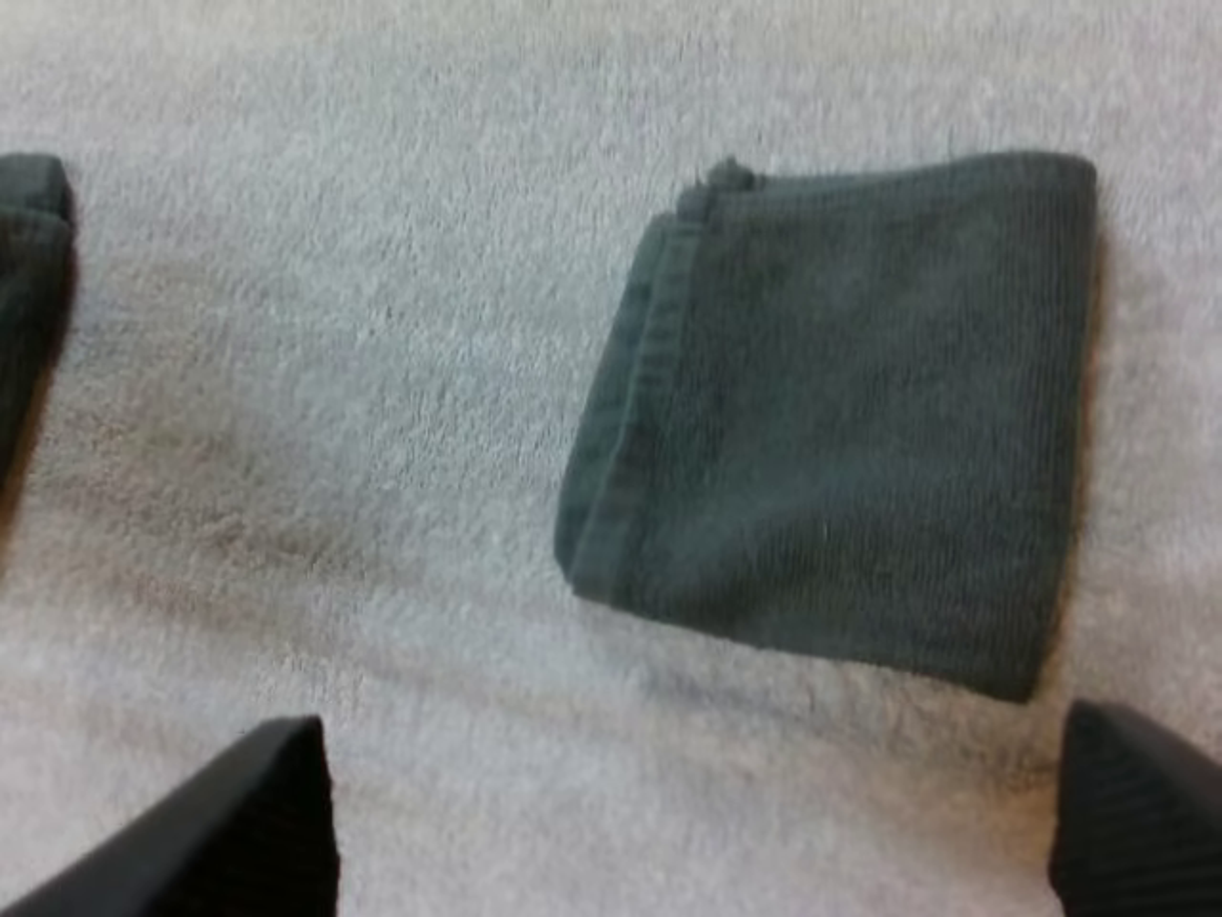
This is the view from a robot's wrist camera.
Hey, how wide's the grey-green towel at (x=821, y=463)? Give it in mm.
Around 151 mm.

Estimate the distance between the camera and the grey-green towel at (x=821, y=463). Give it in mm.
Around 361 mm.

